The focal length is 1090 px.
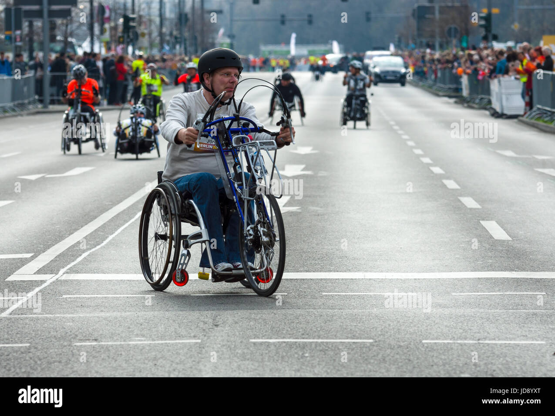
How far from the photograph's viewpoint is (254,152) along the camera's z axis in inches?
255

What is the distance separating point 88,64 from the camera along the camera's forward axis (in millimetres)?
34261

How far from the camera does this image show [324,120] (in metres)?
31.1

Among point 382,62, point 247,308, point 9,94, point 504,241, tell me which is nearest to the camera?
point 247,308

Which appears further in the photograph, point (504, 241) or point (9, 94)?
point (9, 94)

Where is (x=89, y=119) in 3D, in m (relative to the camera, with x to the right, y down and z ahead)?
(-3.31, -1.57, 19.27)

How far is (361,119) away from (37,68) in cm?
1638

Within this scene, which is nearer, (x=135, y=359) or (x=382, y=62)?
(x=135, y=359)

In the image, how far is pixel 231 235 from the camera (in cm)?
668

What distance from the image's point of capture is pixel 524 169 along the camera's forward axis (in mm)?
16025

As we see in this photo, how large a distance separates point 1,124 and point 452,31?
95.7 ft

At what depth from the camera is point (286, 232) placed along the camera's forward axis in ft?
31.6

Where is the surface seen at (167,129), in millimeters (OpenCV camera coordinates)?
(-653, -470, 6493)

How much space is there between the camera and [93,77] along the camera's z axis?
33135mm

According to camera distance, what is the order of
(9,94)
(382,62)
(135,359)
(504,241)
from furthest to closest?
(382,62), (9,94), (504,241), (135,359)

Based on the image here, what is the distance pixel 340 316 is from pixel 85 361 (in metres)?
1.63

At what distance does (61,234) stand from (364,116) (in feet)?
58.1

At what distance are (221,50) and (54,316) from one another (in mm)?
1949

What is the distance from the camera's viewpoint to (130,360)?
4958 millimetres

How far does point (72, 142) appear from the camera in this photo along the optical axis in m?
19.9

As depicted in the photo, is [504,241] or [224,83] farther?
[504,241]

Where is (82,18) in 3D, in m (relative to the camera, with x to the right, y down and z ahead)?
(-9.06, -8.83, 50.70)
